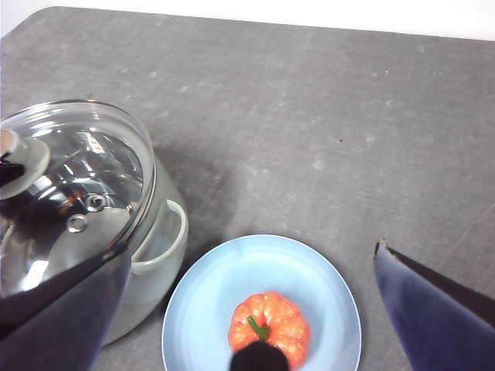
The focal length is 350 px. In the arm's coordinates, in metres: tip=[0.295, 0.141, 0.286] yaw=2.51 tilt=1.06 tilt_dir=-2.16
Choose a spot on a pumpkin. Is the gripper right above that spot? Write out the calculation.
Pumpkin: at (271, 325)
Spot straight below the gripper: below the image
Offset right in the image: about 0.002 m
Offset up in the image: about 0.038 m
Image right, in the arm's axes = (cos(yaw), sin(yaw)) = (cos(2.51), sin(2.51)) = (-0.807, 0.590)
Image up, in the arm's axes = (-sin(yaw), cos(yaw)) = (-0.590, -0.807)
Move = offset right * image right + offset up * image up = 0.002 * (-0.807, 0.590) + 0.038 * (-0.590, -0.807) = (-0.024, -0.029) m
New position = tip + move = (0.295, 0.141) + (-0.024, -0.029) = (0.271, 0.112) m
Length of the move = sqrt((-0.024)^2 + (-0.029)^2) = 0.038 m
Lined up (within 0.02 m)? 0.038 >= 0.02, so no
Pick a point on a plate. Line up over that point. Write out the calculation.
Plate: at (209, 294)
Spot straight below the gripper: below the image
Offset right in the image: about -0.068 m
Offset up in the image: about 0.090 m
Image right, in the arm's axes = (cos(yaw), sin(yaw)) = (cos(2.51), sin(2.51)) = (-0.807, 0.590)
Image up, in the arm's axes = (-sin(yaw), cos(yaw)) = (-0.590, -0.807)
Move = offset right * image right + offset up * image up = -0.068 * (-0.807, 0.590) + 0.090 * (-0.590, -0.807) = (0.002, -0.113) m
New position = tip + move = (0.295, 0.141) + (0.002, -0.113) = (0.297, 0.028) m
Length of the move = sqrt(0.002^2 + (-0.113)^2) = 0.113 m
Already lined up (within 0.02 m)? 0.113 >= 0.02, so no
